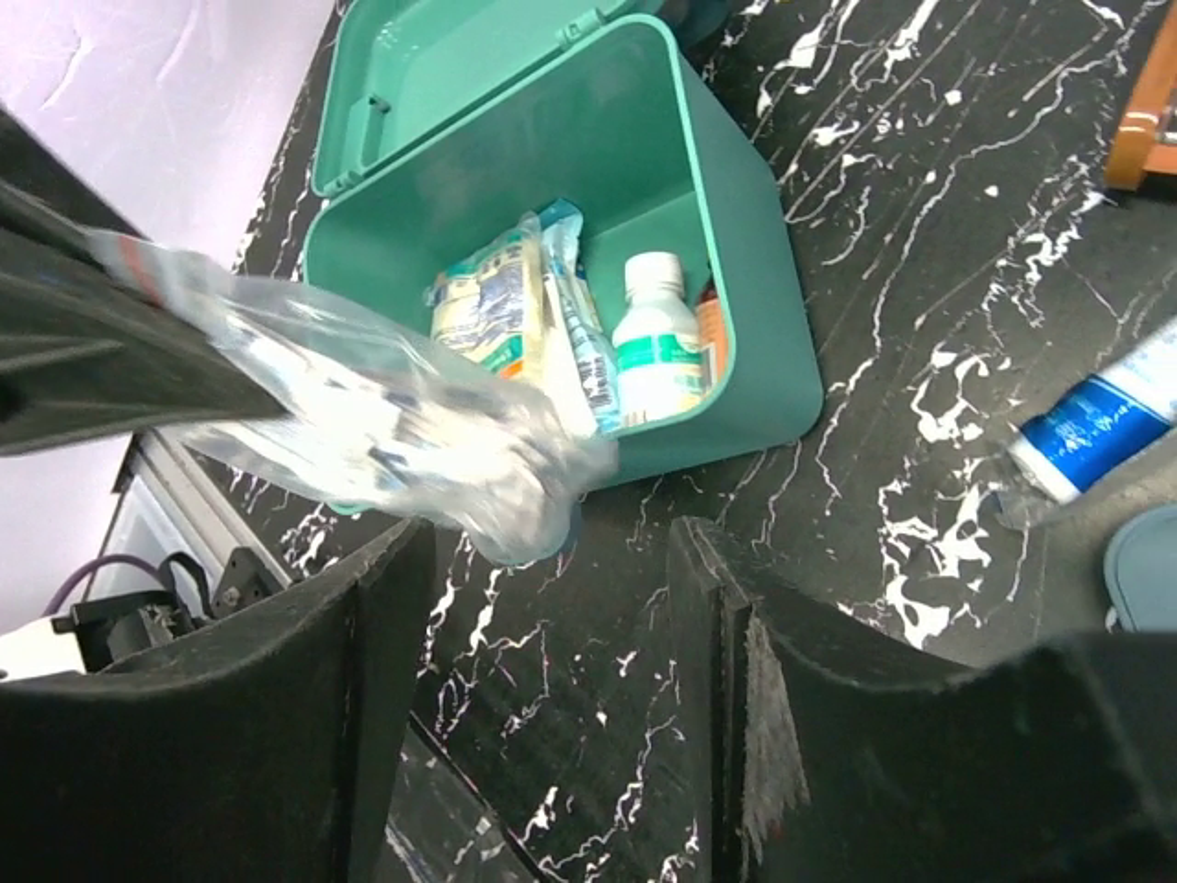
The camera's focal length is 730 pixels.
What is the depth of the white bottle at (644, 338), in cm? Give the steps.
Actual size ≈ 4.0 cm
Opposite edges: (613, 342), (697, 333)
Size in pixels = sqrt((697 - 613)^2 + (342 - 333)^2) = 84 px
Distance = focal length * actual size / size in pixels = 730 * 4.0 / 84 = 34.8 cm
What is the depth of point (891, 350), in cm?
32.3
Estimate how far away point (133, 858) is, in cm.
5.4
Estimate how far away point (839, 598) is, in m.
0.327
